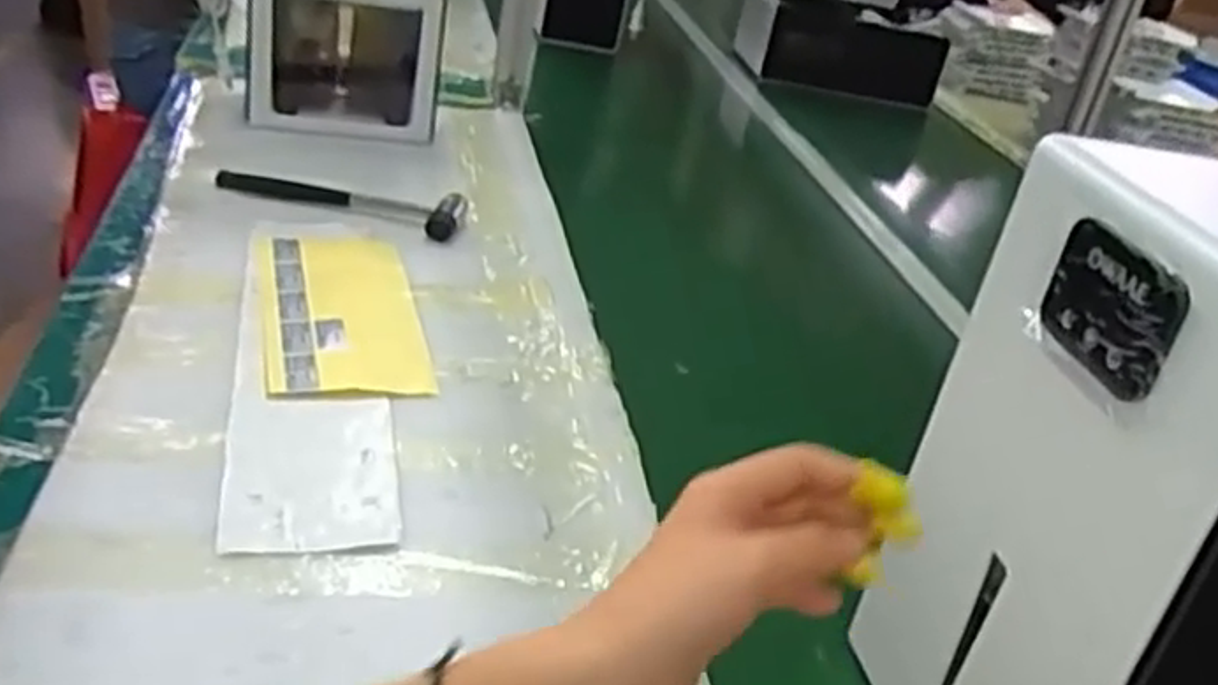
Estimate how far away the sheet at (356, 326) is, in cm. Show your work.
Opposite edges: (259, 318), (420, 318)
Real size parallel to the image plane ≈ 13.5 cm
Size in pixels = 420 − 259 = 161 px
Focal length ≈ 1130 px
Depth = focal length × real size / size in pixels = 1130 × 13.5 / 161 = 94.8 cm
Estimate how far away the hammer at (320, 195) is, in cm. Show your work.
Opposite edges: (218, 187), (468, 213)
Real size parallel to the image plane ≈ 25.4 cm
Size in pixels = √((468 − 218)² + (213 − 187)²) = 251 px
Depth = focal length × real size / size in pixels = 1130 × 25.4 / 251 = 114.4 cm
